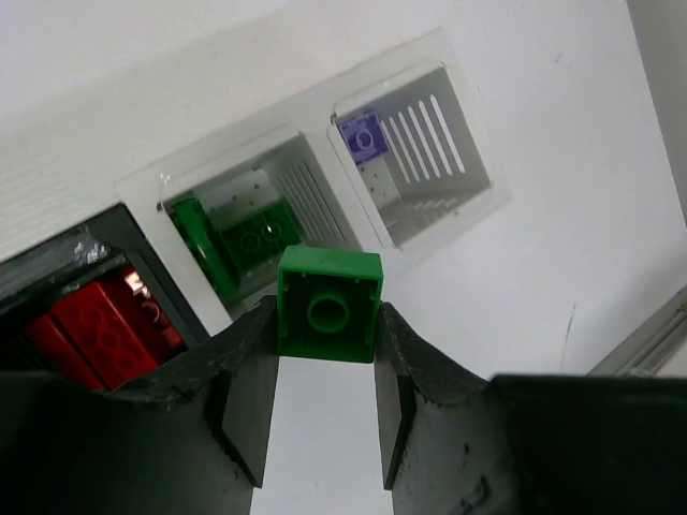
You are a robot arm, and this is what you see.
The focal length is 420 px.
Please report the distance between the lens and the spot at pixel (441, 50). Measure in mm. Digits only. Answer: 227
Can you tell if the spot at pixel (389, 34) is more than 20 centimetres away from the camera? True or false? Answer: true
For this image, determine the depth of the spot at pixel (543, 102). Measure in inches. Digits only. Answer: 16.7
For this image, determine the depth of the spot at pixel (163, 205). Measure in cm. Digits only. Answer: 18.3
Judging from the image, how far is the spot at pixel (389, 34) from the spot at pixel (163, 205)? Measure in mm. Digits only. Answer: 266
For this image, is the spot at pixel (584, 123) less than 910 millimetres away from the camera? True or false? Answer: true
